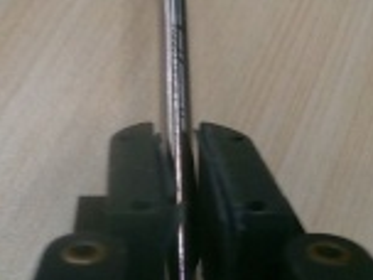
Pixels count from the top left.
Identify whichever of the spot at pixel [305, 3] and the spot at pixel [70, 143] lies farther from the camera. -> The spot at pixel [305, 3]
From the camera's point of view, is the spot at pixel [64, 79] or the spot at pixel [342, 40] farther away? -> The spot at pixel [342, 40]
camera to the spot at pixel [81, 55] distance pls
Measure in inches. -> Approximately 4.8 inches
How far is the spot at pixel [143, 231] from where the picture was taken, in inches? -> Approximately 2.8 inches
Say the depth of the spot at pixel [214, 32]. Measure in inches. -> Approximately 5.2 inches
